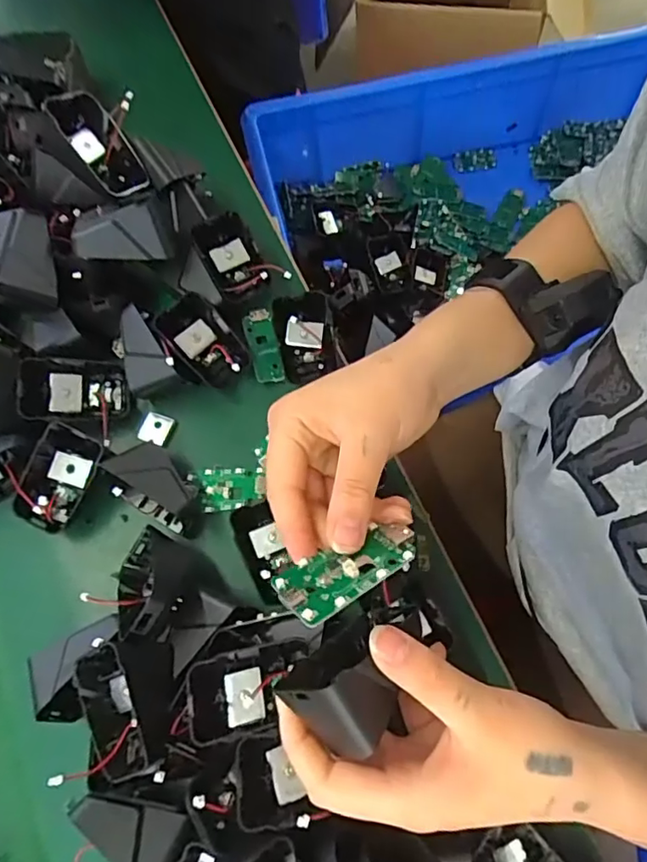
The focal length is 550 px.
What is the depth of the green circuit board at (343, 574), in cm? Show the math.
Endpoints: (285, 607), (409, 528)
True span ~ 6.4 cm
Span in the image = sqrt((409 - 285)**2 + (607 - 528)**2) = 147 px
Depth = focal length * true span / span in the image = 550 * 6.4 / 147 = 23.9 cm
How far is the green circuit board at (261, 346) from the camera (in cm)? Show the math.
Endpoints: (254, 309), (273, 383)
True span ~ 6.1 cm
Span in the image = sqrt((273 - 254)**2 + (383 - 309)**2) = 76 px
Depth = focal length * true span / span in the image = 550 * 6.1 / 76 = 44.1 cm
